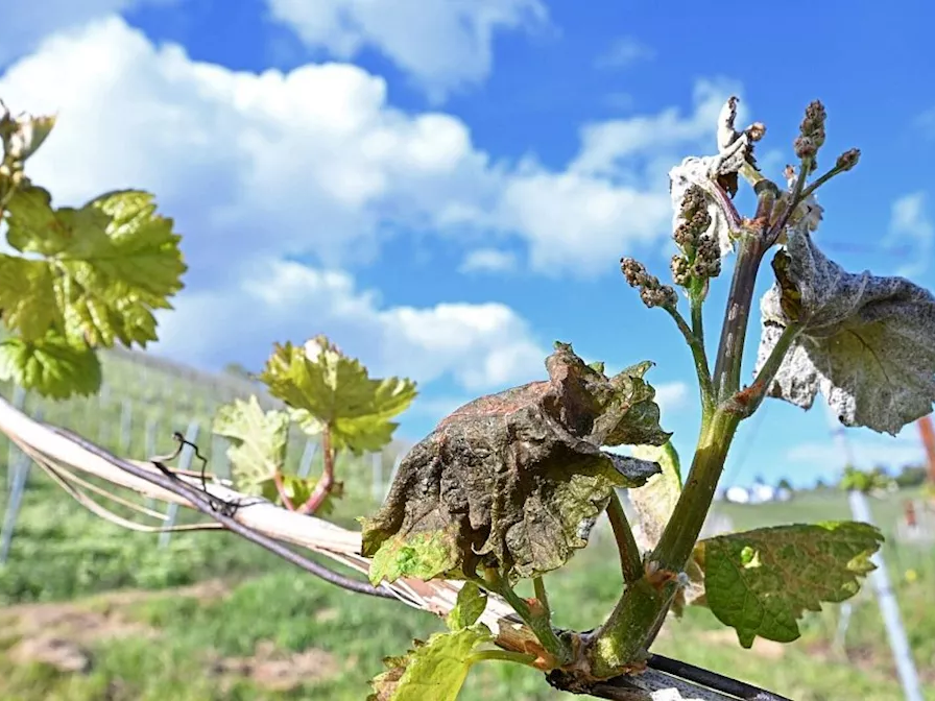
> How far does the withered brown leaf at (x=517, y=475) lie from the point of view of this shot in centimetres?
About 31.9 cm.
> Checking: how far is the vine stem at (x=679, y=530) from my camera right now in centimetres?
About 33.8 cm.
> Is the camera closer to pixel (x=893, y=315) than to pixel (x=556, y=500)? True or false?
False.
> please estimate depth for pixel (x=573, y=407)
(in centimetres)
About 32.5 cm.
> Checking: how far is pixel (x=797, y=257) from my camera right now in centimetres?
About 35.1 cm.
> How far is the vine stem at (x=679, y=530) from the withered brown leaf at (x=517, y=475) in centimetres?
About 4.9 cm.
